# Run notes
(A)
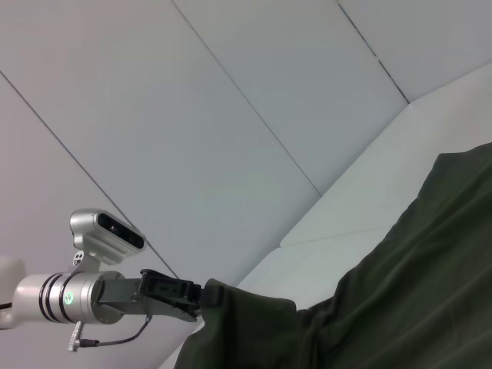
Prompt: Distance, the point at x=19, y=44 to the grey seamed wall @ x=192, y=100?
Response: 361 millimetres

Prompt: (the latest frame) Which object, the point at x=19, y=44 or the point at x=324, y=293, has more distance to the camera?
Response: the point at x=19, y=44

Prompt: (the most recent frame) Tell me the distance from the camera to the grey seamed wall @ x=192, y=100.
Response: 1055 millimetres

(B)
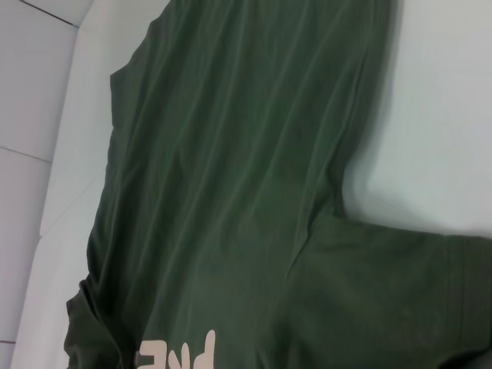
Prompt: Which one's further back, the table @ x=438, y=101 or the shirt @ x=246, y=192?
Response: the shirt

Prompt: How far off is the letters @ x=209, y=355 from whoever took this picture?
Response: 334 millimetres

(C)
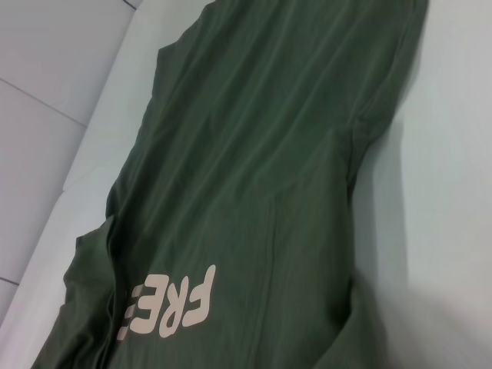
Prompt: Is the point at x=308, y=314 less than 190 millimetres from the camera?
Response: no

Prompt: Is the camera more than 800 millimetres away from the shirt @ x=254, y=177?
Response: no

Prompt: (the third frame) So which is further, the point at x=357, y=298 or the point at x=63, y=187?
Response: the point at x=63, y=187

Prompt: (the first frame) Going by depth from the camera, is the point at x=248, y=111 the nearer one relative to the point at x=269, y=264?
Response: no

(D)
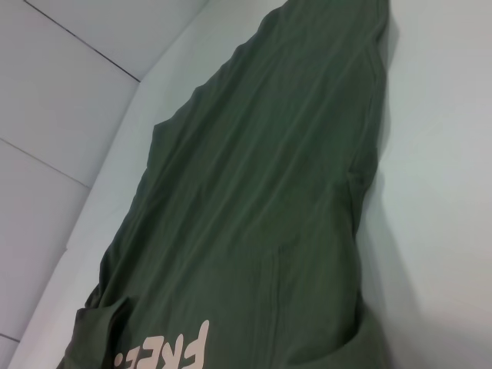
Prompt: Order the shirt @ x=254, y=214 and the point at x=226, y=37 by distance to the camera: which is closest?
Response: the shirt @ x=254, y=214

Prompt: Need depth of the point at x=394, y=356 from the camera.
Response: 239 millimetres

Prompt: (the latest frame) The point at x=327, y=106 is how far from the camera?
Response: 414 millimetres

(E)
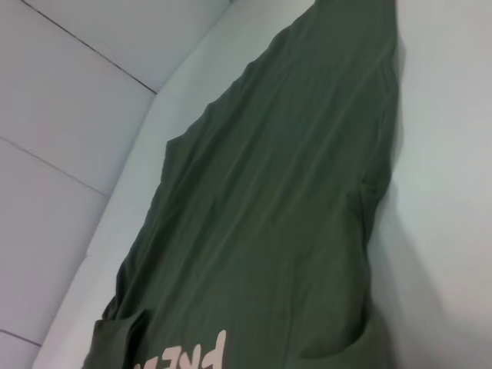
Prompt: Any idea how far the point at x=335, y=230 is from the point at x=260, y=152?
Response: 214 millimetres

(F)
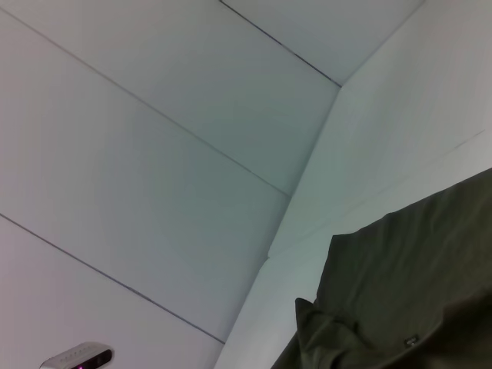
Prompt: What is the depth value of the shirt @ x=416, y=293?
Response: 463 millimetres

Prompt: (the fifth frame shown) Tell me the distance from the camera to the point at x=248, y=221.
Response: 468 millimetres

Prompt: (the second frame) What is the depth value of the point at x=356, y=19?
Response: 305 millimetres

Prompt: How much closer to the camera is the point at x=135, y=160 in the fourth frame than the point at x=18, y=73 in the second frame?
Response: 157 millimetres

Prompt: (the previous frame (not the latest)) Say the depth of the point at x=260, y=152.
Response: 538 millimetres

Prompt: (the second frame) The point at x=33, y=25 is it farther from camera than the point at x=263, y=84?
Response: yes

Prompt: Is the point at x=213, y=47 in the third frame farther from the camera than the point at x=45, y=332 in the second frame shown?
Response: no

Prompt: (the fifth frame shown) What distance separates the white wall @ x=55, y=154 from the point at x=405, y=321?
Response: 1084 millimetres

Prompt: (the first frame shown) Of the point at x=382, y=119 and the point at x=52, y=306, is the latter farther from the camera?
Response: no

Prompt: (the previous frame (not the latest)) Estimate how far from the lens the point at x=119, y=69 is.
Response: 1377 millimetres

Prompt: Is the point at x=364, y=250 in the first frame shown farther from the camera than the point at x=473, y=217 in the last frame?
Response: yes

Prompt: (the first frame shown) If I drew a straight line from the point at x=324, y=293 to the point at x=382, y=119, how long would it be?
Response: 717 millimetres

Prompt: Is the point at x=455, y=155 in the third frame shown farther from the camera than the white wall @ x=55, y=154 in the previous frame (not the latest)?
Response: no

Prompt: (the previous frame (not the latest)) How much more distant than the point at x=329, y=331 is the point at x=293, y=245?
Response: 86 millimetres

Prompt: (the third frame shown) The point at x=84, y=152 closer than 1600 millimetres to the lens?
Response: yes

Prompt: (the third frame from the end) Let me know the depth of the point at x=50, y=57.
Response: 1244 millimetres

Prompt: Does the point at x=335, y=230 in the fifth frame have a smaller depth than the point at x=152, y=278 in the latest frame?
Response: yes

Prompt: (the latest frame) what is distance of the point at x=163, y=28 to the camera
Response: 1214 millimetres

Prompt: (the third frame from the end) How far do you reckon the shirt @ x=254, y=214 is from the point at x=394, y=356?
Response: 204 millimetres

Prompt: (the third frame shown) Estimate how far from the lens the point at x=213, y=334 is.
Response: 323 millimetres

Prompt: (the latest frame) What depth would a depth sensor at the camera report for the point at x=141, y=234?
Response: 1018 millimetres

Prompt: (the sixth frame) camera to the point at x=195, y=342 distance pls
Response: 978 millimetres

